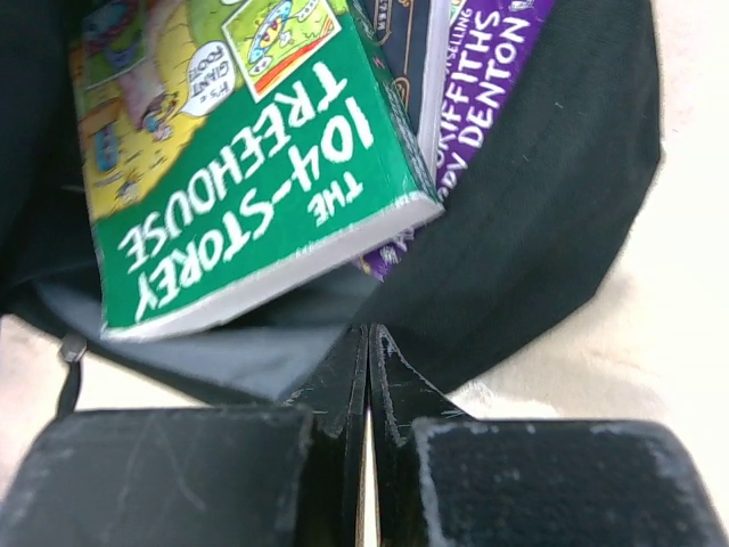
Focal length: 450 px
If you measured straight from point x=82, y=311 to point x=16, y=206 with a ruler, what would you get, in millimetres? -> About 50 millimetres.
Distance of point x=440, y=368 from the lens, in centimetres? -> Depth: 17.3 centimetres.
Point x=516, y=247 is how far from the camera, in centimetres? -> Around 14.9 centimetres.
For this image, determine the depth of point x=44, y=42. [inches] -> About 7.1 inches from the camera.
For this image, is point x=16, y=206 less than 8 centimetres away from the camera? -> no
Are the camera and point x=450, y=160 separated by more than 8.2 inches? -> no
